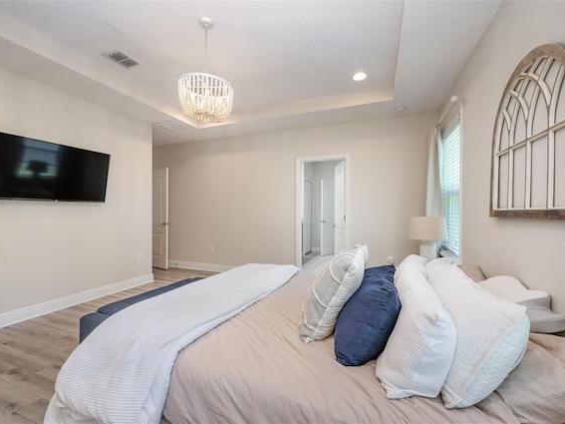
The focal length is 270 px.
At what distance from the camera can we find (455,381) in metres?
0.92

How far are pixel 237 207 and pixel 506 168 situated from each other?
3.97 m

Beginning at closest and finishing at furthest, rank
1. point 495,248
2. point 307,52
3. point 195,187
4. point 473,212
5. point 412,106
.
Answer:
point 495,248 → point 473,212 → point 307,52 → point 412,106 → point 195,187

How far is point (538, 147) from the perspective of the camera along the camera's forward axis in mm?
1286

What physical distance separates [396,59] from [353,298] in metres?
2.59

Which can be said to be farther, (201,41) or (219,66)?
(219,66)

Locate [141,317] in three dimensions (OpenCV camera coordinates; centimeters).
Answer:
(-74, 55, 140)

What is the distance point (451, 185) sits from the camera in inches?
121

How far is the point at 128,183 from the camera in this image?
3893mm

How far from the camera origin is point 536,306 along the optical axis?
1188 mm

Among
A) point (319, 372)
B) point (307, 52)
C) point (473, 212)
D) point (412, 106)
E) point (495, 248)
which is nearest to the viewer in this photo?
point (319, 372)

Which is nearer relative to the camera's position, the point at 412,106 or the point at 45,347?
the point at 45,347

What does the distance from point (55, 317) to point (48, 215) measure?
3.64 feet

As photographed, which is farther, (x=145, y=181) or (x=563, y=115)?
(x=145, y=181)

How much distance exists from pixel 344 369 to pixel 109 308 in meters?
1.50

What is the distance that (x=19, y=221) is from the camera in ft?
8.93

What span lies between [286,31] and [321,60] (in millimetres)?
596

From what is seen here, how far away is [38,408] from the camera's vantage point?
1570 mm

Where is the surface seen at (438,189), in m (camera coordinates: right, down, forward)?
(1.84, -0.27, 3.26)

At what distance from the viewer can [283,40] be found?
8.04 ft

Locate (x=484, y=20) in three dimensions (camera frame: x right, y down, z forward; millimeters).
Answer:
(1398, -1325, 1923)

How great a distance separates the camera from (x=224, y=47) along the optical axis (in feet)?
8.38

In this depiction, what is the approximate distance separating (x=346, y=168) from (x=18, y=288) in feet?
14.1
